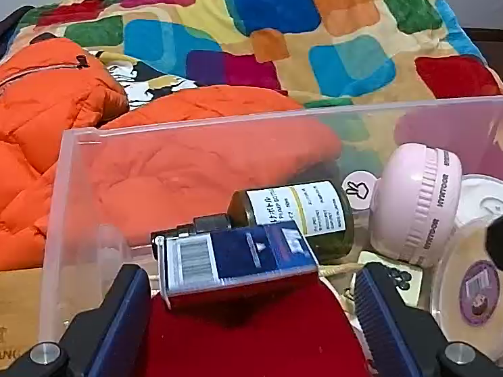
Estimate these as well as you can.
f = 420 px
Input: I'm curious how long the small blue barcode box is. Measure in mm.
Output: About 45mm.
